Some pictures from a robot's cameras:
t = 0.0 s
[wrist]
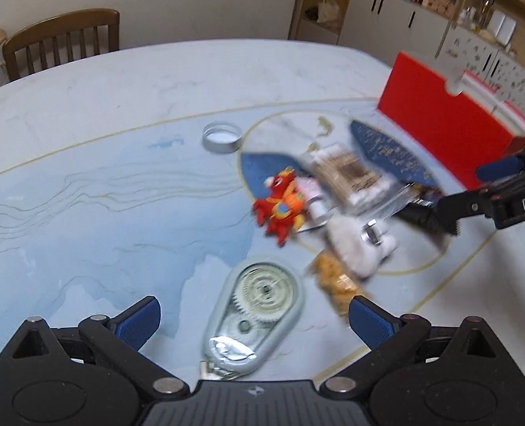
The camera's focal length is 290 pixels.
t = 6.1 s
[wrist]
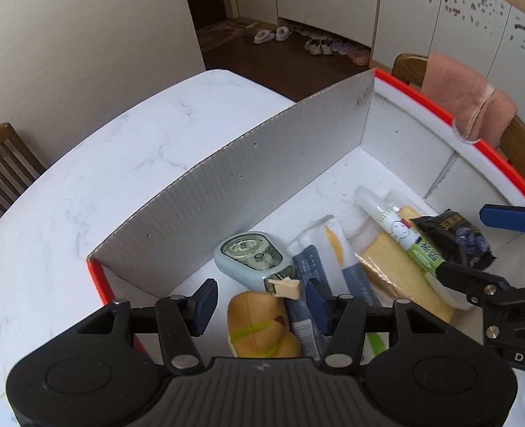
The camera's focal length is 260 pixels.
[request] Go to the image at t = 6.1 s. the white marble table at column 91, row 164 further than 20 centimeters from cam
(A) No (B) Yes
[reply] B
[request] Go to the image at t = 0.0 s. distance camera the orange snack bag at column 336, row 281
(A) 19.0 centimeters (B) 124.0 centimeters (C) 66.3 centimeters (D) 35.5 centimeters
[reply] A
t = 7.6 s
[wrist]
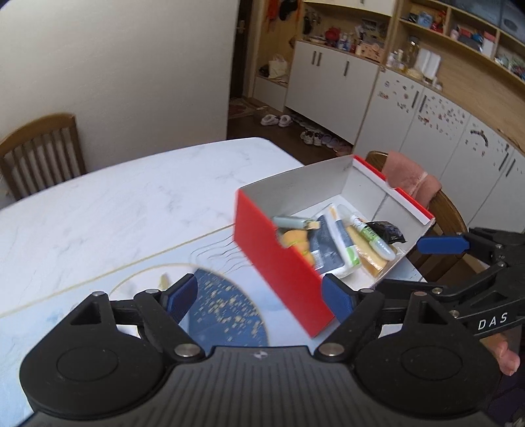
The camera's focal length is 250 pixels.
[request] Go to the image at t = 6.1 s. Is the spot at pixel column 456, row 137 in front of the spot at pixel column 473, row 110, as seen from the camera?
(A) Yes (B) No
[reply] A
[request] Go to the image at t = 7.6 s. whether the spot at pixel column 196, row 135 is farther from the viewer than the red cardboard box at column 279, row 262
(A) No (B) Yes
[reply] B
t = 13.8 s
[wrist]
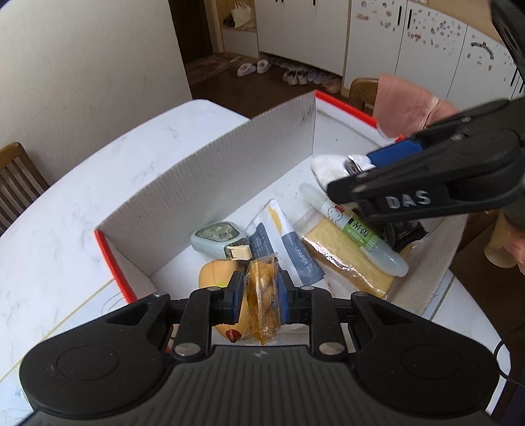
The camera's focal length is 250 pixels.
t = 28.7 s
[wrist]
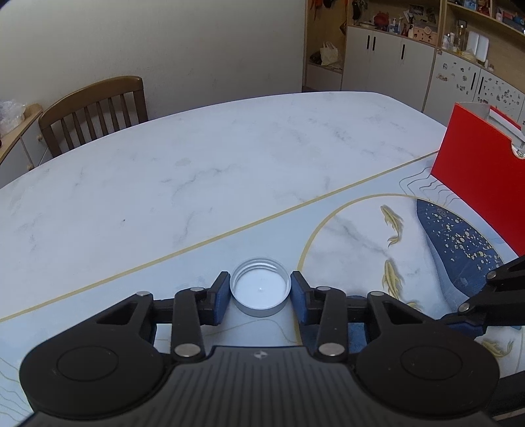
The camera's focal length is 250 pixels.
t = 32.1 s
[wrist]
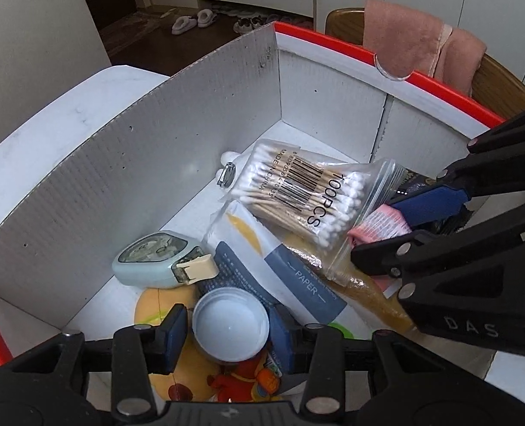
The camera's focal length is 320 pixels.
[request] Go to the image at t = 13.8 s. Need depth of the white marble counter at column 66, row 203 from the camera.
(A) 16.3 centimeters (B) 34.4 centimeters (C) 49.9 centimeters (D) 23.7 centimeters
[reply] B
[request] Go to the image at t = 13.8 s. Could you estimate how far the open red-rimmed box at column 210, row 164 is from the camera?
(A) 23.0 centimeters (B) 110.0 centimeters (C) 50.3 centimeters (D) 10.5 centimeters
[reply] A
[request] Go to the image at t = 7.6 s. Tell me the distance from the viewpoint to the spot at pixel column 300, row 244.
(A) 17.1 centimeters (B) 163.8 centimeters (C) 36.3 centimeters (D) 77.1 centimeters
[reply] C
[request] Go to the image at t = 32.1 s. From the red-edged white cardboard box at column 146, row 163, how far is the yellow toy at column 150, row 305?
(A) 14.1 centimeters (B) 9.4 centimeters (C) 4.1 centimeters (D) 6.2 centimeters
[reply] B
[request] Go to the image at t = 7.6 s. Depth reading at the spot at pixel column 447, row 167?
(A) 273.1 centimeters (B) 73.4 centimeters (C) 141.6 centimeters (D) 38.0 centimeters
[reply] C
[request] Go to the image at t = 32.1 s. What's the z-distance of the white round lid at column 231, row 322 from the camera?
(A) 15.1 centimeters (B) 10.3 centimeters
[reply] A
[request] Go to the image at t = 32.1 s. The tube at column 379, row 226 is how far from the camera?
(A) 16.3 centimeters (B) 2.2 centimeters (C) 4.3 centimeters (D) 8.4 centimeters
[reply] A
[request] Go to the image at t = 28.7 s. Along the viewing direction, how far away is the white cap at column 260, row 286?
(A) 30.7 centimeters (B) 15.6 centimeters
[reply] B
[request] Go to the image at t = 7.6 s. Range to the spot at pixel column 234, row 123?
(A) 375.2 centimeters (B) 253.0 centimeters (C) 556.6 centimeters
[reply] B
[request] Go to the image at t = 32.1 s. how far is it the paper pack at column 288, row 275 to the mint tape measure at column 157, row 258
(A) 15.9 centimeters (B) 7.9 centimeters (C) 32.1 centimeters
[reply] B
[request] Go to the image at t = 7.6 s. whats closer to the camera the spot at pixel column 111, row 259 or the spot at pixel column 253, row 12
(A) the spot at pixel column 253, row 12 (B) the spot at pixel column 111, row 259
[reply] B
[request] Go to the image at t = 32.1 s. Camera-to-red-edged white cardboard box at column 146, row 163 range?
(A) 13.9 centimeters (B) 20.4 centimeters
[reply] B
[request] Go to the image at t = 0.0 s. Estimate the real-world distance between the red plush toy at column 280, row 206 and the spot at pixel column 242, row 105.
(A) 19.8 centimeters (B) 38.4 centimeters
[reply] A
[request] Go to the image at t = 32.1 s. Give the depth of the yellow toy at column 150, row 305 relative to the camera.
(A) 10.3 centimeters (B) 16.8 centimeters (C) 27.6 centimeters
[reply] B
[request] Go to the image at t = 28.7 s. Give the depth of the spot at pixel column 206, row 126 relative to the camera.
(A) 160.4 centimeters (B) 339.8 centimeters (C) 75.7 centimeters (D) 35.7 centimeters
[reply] D
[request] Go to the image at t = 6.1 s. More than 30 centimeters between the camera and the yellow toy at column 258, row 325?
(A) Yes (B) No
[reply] B
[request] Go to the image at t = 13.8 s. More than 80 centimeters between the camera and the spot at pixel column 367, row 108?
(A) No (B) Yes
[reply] A
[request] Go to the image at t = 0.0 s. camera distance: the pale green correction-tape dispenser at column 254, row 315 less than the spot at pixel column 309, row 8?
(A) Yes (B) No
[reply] A
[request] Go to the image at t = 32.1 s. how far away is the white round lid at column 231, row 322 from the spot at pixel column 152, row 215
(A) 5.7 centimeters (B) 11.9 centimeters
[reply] B
